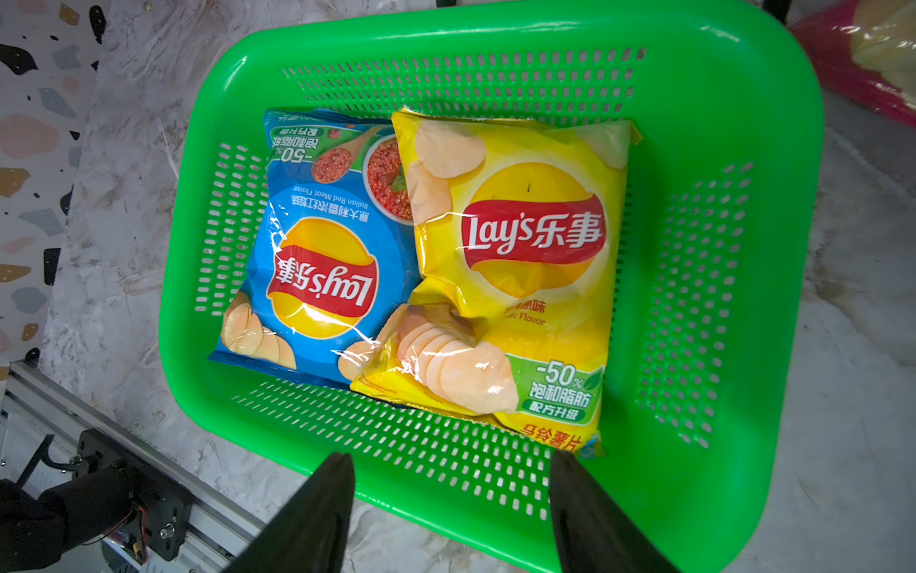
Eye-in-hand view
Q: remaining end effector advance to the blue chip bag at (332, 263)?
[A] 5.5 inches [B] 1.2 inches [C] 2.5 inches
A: A
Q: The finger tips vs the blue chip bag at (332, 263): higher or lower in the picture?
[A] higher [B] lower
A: B
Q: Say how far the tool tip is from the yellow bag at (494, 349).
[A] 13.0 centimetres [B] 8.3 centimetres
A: B
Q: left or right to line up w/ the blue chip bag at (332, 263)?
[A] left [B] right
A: A
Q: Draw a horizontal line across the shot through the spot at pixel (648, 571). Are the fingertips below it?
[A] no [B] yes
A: A
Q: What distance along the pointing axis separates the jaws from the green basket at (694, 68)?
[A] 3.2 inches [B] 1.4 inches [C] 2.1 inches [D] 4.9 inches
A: D
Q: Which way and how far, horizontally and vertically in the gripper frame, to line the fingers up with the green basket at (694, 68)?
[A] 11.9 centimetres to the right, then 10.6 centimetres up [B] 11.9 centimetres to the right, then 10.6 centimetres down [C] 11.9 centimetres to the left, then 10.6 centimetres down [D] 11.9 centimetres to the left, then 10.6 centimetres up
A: A
